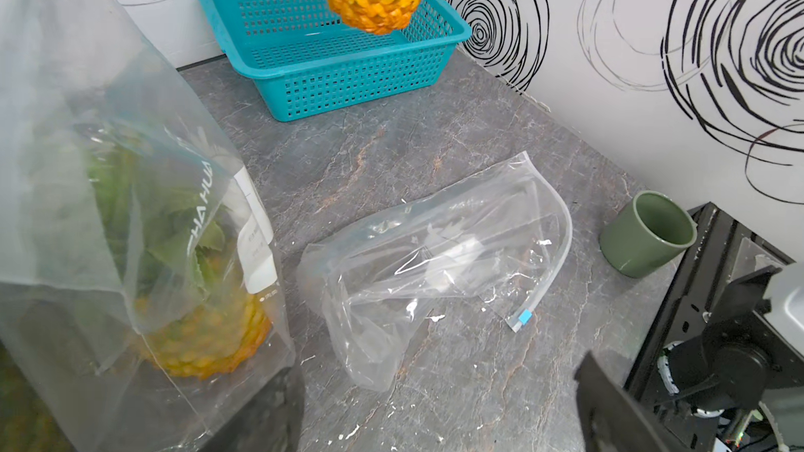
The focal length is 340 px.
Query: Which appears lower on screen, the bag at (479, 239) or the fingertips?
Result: the fingertips
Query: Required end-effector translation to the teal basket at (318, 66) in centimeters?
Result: 14.8 centimeters to the left, 1.9 centimeters up, 38.7 centimeters forward
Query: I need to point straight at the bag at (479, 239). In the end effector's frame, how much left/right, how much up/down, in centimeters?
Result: 5.5 centimeters to the right, 17.1 centimeters down
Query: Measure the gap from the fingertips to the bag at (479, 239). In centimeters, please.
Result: about 35.5 centimeters
